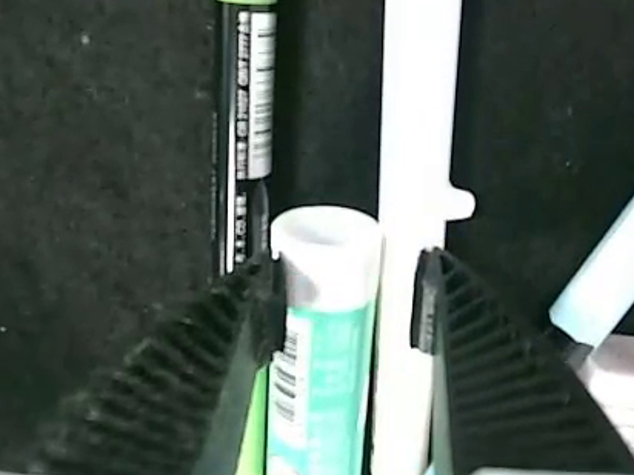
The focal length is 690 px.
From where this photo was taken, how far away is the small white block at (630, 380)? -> approx. 4.9 inches
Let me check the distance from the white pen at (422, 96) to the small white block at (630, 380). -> approx. 2.5 inches
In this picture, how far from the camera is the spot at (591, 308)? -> approx. 4.8 inches
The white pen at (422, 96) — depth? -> approx. 4.5 inches
